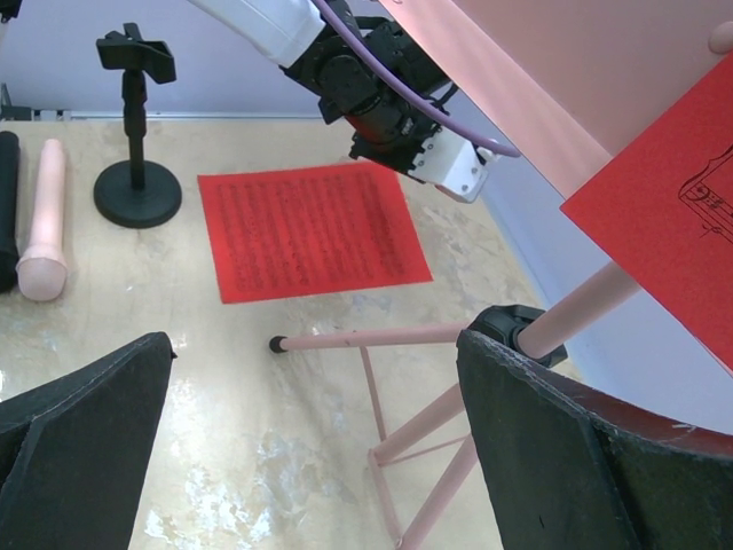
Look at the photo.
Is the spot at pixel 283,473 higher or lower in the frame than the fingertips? lower
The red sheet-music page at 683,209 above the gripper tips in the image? yes
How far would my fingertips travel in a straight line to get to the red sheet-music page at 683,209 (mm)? approximately 122 mm
